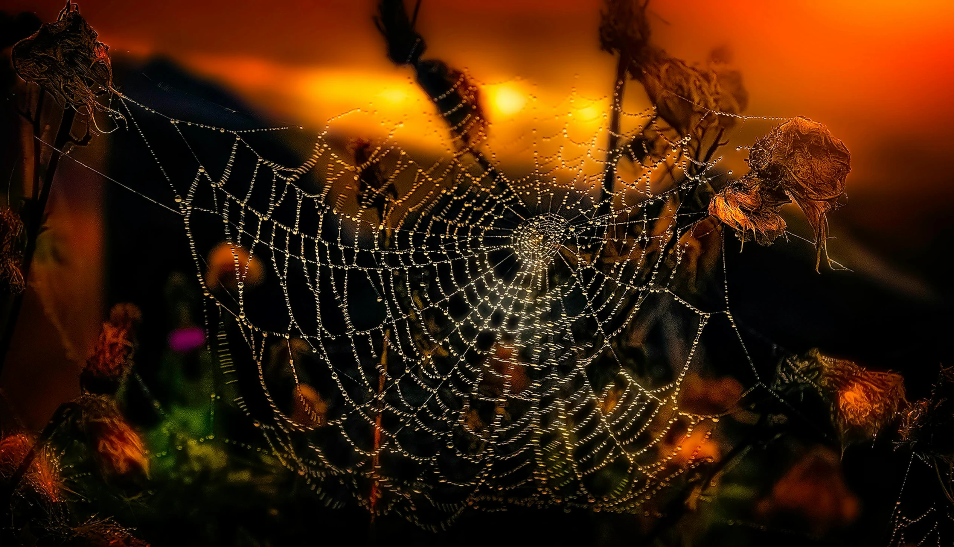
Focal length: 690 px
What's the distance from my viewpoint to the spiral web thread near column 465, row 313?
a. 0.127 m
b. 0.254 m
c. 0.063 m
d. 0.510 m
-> b
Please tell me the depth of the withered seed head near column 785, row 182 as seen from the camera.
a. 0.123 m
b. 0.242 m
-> b
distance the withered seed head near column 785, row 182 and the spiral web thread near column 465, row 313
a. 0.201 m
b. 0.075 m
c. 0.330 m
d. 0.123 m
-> d
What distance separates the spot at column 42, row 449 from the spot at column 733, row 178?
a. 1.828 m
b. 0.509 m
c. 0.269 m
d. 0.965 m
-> c
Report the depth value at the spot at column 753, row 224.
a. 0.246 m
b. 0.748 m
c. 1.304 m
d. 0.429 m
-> a
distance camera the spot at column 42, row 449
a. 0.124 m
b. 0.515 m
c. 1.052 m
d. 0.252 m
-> d
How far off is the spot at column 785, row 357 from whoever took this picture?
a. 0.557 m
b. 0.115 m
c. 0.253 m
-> c
